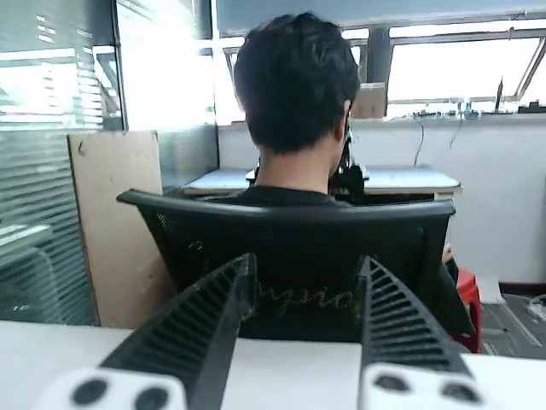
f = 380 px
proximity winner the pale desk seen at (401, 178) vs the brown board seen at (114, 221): The brown board.
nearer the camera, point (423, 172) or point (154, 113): Point (154, 113).
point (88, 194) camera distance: 1.08 metres.
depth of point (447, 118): 2.00 metres.
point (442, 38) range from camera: 1.94 metres.
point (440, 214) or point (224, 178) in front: Point (440, 214).
